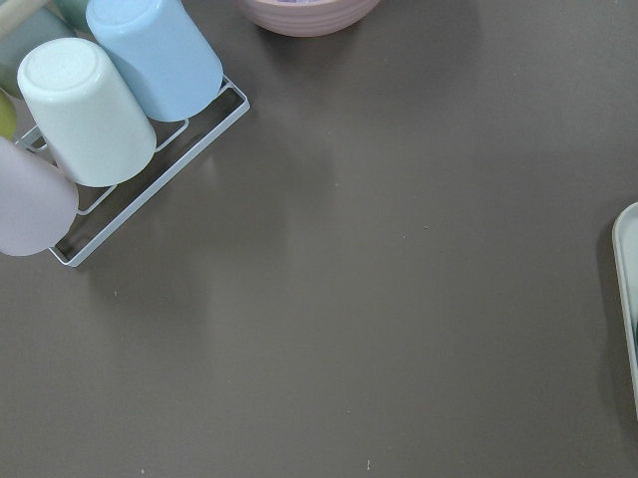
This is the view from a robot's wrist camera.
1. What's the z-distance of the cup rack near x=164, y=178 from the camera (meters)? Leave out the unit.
0.435
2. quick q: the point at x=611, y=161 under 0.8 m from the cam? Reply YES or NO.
YES.
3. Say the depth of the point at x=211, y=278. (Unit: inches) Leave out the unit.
16.5
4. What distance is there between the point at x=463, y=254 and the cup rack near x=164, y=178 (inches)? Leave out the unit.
11.1
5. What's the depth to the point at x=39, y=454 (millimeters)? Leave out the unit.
393
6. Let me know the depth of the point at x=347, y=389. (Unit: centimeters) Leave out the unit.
39.3
